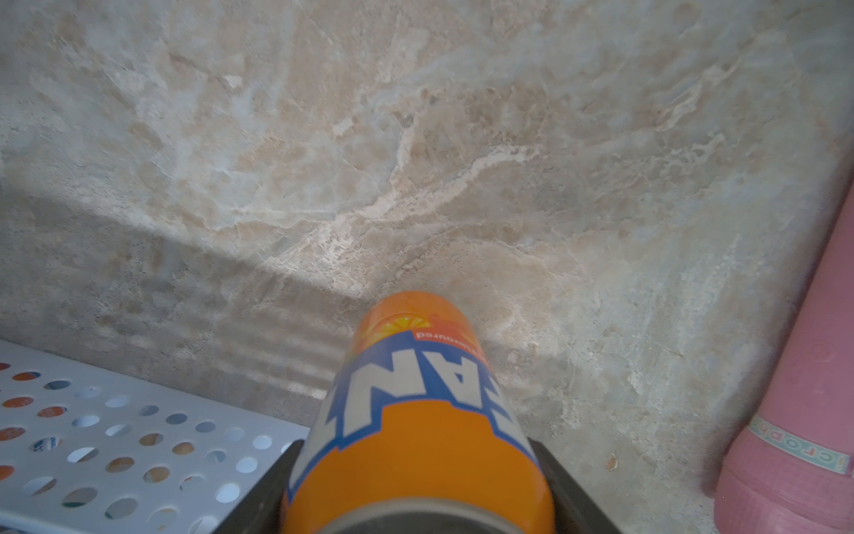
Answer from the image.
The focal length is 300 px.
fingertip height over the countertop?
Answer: around 7.7 cm
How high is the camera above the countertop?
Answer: around 16.1 cm
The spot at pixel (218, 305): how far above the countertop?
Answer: around 0.0 cm
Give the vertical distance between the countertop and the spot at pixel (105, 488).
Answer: around 6.6 cm
